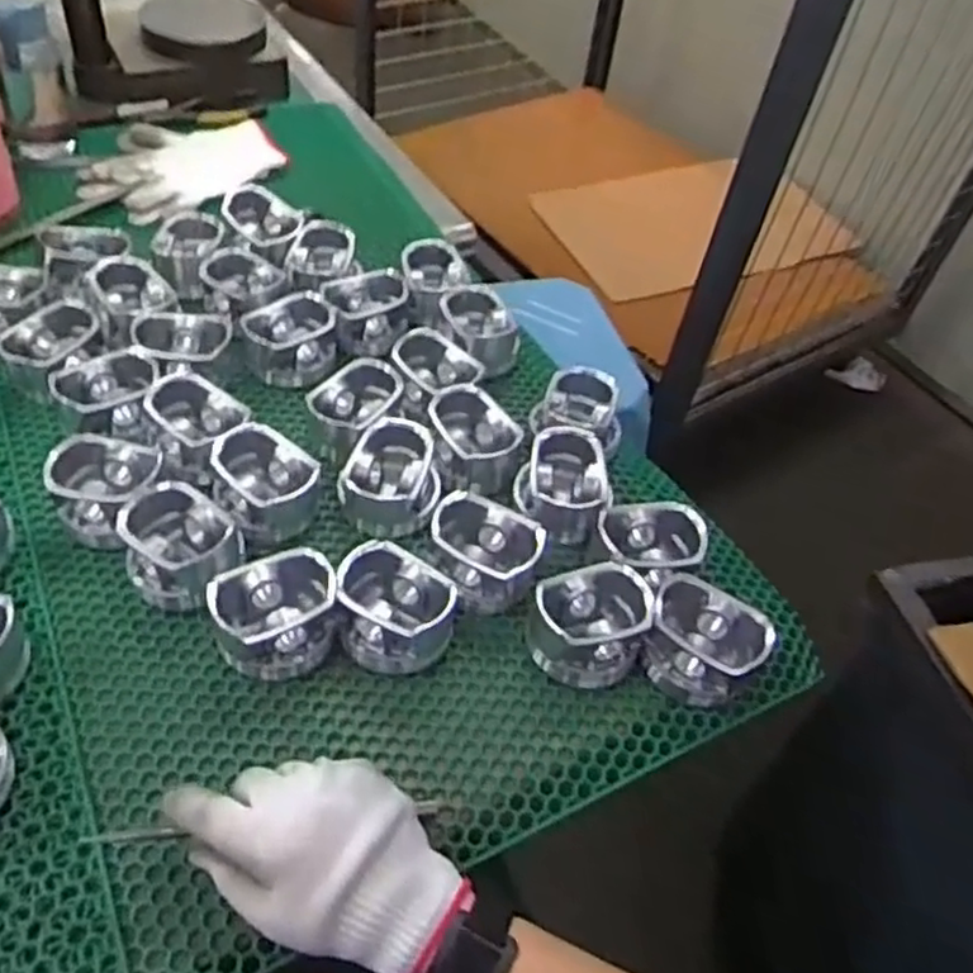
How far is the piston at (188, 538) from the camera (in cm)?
58.6
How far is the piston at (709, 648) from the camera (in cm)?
58.2
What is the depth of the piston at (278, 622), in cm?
56.0
